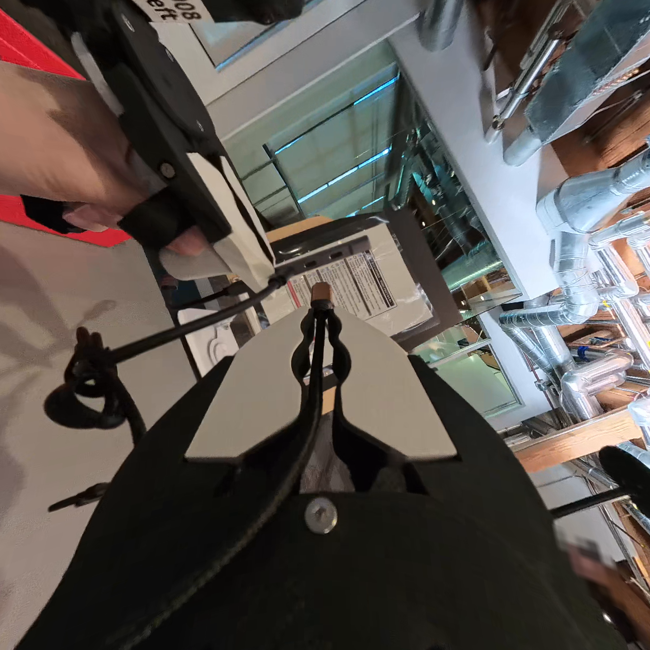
Along the camera's viewing axis, the point at x=81, y=297 is 0.35 metres out.
The depth at the point at x=59, y=242 is 0.35 metres.
The point at x=453, y=42 lies at a distance from the point at x=631, y=54 of about 1.80 metres.
